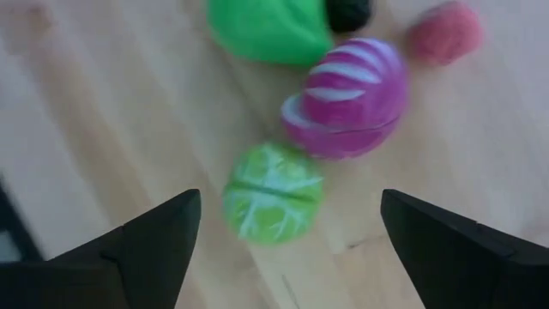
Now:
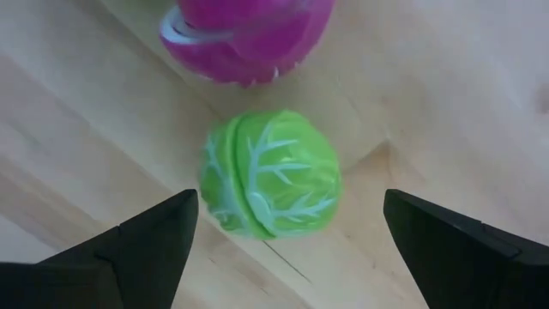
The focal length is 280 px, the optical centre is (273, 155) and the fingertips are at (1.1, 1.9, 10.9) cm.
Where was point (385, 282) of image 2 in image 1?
out of view
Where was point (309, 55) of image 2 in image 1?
[367, 154]
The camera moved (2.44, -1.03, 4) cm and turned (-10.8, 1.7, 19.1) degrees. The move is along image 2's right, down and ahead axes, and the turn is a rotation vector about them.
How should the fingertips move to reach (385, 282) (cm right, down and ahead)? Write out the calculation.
Match in image 1: out of view, so can't triangulate
Depth ≈ 14.8 cm
Right of the camera = (x - centre x) · depth / focal length = (385 - 273) · 14.8 / 280 = 5.9 cm
Down from the camera = (y - centre y) · depth / focal length = (282 - 155) · 14.8 / 280 = 6.7 cm
From the fingertips = (right, down, depth) - fingertips = (5.9, 6.7, 14.8) - (1.1, 1.9, 10.9) = (4.8, 4.8, 3.9) cm
Would closing now pinch that exact spot? no
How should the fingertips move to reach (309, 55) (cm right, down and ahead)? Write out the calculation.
Match in image 1: (367, 154)
Lens distortion: small
Corrected for the turn = (367, 154) rotated by (10.8, -1.7, -19.1) degrees = (346, 72)
Parallax in x = 346 - 309 = 37 px
Pixels from centre = 346 - 273 = 73 px
Depth = (focal length · move right - pixels from centre · move ahead) / parallax = (280 · 2.44 - 73 · 4) / 37 = (683.2 - 292) / 37 = 391.2 / 37 = 10.6 cm
Right of the camera = (x - centre x) · depth / focal length = (309 - 273) · 10.6 / 280 = 1.4 cm
Down from the camera = (y - centre y) · depth / focal length = (55 - 155) · 10.6 / 280 = -3.8 cm
From the fingertips = (right, down, depth) - fingertips = (1.4, -3.8, 10.6) - (1.1, 1.9, 10.9) = (0.3, -5.7, -0.3) cm
Would closing now pinch that exact spot? no
